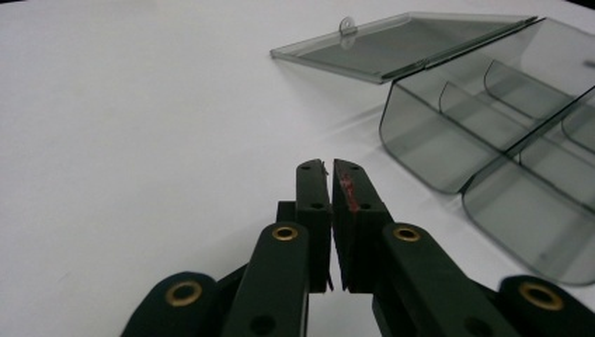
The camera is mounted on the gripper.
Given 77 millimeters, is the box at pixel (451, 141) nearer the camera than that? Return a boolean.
False

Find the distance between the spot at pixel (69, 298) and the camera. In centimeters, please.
12.4 centimeters.

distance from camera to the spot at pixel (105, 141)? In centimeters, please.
18.2 centimeters.

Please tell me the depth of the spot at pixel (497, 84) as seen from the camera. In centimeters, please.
25.1 centimeters.

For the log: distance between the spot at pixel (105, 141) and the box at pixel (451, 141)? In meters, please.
0.195 meters.

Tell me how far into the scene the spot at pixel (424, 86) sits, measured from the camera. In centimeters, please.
19.1 centimeters.

